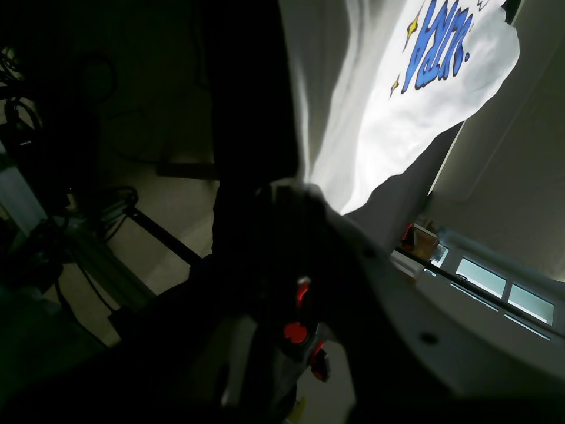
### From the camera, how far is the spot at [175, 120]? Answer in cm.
Depth: 103.1 cm.

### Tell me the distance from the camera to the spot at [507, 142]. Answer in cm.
The camera is 81.3 cm from the spot at [507, 142].

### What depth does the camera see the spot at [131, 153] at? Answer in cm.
Roughly 97.2 cm from the viewpoint.

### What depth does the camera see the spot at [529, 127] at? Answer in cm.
Somewhere near 76.6 cm.

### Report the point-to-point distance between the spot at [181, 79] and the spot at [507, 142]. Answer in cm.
About 92.8 cm, straight-line.

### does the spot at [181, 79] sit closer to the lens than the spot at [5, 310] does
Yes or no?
No.

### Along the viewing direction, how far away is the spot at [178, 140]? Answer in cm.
Its depth is about 107.9 cm.

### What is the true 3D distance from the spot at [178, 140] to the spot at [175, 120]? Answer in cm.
It comes to 7.1 cm.

